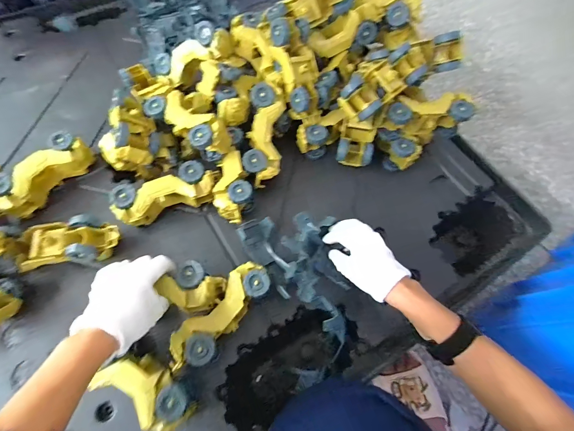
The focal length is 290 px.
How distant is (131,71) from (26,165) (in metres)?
0.256

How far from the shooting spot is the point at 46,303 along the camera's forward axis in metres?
0.463

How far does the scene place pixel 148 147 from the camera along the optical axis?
0.475 meters

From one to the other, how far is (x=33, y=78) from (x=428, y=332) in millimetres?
884

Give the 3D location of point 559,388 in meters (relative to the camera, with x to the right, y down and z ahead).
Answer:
(0.381, 0.242, 0.411)

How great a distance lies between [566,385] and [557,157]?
1.716ft

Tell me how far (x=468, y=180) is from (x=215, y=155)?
47.3 centimetres

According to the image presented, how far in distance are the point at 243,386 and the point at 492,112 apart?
88.8 centimetres

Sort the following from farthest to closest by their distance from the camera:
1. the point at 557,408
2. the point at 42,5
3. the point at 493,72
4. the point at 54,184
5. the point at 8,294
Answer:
the point at 493,72 > the point at 42,5 > the point at 54,184 > the point at 8,294 > the point at 557,408

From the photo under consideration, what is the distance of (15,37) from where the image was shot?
2.176 ft

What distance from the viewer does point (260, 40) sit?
53.1 cm

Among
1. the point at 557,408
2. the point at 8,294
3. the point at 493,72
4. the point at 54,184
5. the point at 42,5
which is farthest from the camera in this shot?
the point at 493,72

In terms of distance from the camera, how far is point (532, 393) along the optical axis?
30.6 cm

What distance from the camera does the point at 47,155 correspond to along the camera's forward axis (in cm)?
47.9

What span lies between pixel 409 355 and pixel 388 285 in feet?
0.671

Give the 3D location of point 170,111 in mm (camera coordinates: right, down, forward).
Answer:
(-191, -170, 482)

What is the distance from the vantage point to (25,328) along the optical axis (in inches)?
17.57

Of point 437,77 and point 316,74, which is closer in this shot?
point 316,74

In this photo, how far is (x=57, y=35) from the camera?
68.1 cm

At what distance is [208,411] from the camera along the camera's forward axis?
1.349ft

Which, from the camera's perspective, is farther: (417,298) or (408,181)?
(408,181)

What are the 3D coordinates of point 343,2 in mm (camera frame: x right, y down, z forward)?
(100, -379, 525)
